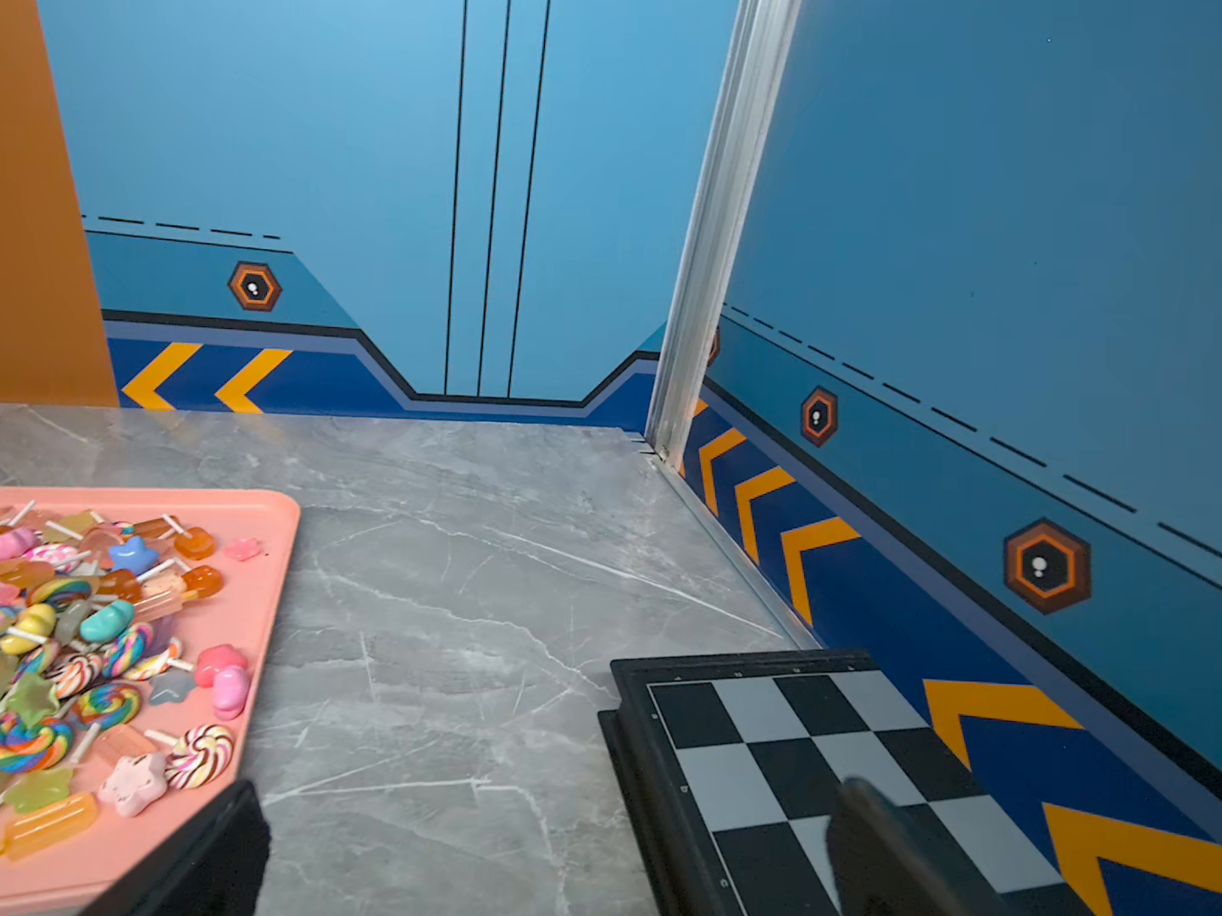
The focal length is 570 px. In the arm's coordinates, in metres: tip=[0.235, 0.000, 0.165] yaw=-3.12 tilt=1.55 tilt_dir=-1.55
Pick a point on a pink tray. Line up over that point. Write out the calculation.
Pink tray: pixel (1, 887)
Going straight down, the gripper lands: below the picture
Offset right in the picture: about -0.183 m
Offset up in the picture: about 0.059 m
Picture right, in the arm's axes = (cos(yaw), sin(yaw)) = (cos(-3.12), sin(-3.12)) = (-1.000, -0.022)
Picture up, in the arm's axes = (-sin(yaw), cos(yaw)) = (0.022, -1.000)
Move = offset right * picture right + offset up * picture up = -0.183 * (-1.000, -0.022) + 0.059 * (0.022, -1.000) = (0.184, -0.055) m
Target = tip + move = (0.235, 0.000) + (0.184, -0.055) = (0.419, -0.055) m
Length of the move = sqrt(0.184^2 + (-0.055)^2) = 0.192 m
Lined up before the move (within 0.02 m)? 0.192 >= 0.02, so no
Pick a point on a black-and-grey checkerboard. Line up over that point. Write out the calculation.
Black-and-grey checkerboard: pixel (741, 739)
Going straight down, the gripper lands: below the picture
Offset right in the picture: about 0.107 m
Offset up in the picture: about 0.126 m
Picture right, in the arm's axes = (cos(yaw), sin(yaw)) = (cos(-3.12), sin(-3.12)) = (-1.000, -0.022)
Picture up, in the arm's axes = (-sin(yaw), cos(yaw)) = (0.022, -1.000)
Move = offset right * picture right + offset up * picture up = 0.107 * (-1.000, -0.022) + 0.126 * (0.022, -1.000) = (-0.104, -0.128) m
Target = tip + move = (0.235, 0.000) + (-0.104, -0.128) = (0.131, -0.128) m
Length of the move = sqrt((-0.104)^2 + (-0.128)^2) = 0.165 m
Lined up before the move (within 0.02 m)? 0.165 >= 0.02, so no
